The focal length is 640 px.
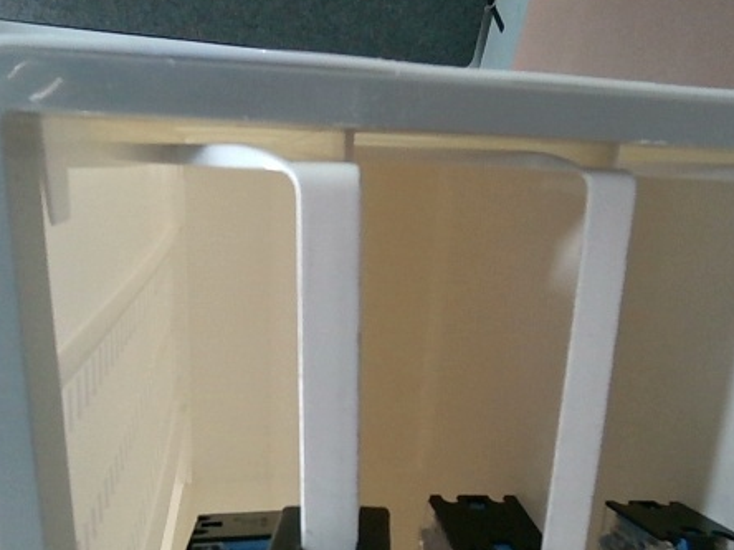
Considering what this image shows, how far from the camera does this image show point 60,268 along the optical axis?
144 millimetres

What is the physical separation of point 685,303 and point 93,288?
0.600 feet

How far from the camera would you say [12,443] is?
12.7cm

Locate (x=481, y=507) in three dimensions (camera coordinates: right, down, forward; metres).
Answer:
(0.036, 0.073, 0.196)

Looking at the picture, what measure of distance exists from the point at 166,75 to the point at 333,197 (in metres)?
0.036

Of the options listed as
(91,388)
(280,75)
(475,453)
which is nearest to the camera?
(280,75)

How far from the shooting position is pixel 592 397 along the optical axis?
0.156 meters

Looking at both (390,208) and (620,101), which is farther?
(390,208)

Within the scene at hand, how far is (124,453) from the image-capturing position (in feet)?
0.696

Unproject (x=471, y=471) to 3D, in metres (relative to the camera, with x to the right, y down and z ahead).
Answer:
(0.039, 0.074, 0.234)

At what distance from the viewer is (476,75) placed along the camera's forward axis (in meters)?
0.127

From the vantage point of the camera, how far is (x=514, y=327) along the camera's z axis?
0.192 m

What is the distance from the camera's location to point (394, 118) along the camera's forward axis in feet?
0.411

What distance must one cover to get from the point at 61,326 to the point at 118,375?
0.067 meters

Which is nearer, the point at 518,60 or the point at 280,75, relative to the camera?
the point at 280,75

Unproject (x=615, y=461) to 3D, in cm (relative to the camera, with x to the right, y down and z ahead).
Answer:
(8.9, 6.7, 22.4)

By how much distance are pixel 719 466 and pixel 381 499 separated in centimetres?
13.9

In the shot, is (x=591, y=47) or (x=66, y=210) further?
(x=591, y=47)

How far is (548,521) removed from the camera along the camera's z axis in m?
0.163

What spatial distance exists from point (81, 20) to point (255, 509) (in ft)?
7.551

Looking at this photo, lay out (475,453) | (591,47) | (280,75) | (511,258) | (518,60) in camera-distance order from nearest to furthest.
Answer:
(280,75), (511,258), (475,453), (591,47), (518,60)

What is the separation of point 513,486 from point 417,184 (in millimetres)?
115

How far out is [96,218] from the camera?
181 mm
